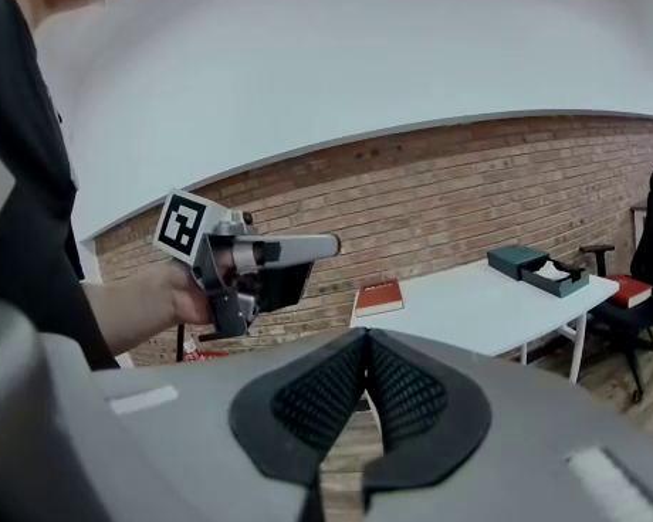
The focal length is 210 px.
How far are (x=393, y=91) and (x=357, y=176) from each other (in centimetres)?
41.5

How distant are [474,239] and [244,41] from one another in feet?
5.094

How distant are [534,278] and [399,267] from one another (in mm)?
571

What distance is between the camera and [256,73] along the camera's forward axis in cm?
78.5

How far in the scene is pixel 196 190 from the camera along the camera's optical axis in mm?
1126

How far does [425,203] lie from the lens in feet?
2.919

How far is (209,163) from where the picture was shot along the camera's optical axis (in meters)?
0.922

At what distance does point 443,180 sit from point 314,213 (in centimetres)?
63.7

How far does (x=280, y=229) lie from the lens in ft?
3.468

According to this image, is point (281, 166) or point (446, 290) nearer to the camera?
point (446, 290)

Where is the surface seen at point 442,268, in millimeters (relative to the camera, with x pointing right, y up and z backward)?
(545, -50, -930)

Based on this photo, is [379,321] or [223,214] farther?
[379,321]

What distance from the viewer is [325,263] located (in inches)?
40.92

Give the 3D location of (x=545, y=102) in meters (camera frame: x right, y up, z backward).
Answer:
(1.042, 0.747, -0.519)

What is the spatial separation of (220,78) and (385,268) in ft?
4.136

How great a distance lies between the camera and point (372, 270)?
100.0cm

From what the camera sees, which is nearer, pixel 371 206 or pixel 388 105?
pixel 388 105

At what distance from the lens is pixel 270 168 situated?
3.317 ft

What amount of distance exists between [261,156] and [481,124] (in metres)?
1.076

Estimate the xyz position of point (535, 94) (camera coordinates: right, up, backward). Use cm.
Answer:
(98.2, 78.5, -52.5)

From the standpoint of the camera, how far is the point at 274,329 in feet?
3.841
